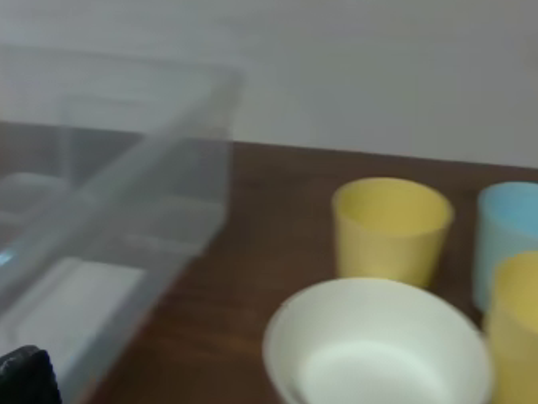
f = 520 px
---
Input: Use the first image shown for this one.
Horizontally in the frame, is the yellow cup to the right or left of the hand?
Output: Right.
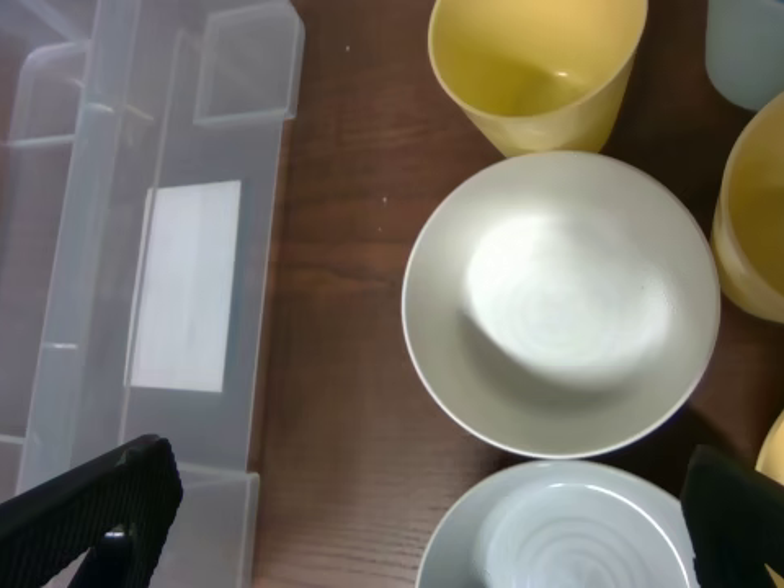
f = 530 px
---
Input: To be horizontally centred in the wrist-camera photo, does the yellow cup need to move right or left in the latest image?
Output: Left.
